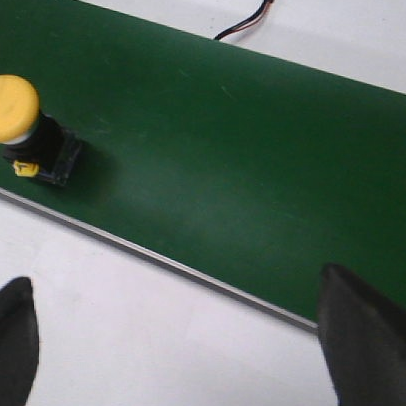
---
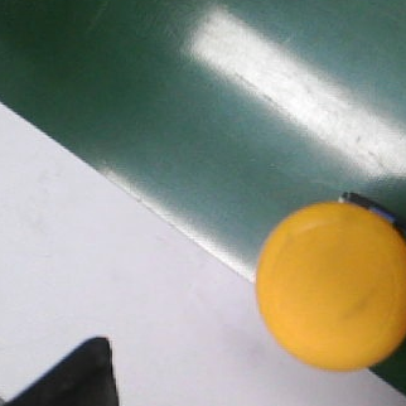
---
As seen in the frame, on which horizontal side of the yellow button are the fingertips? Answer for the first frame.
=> Right
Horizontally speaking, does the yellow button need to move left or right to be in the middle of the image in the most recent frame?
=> Left
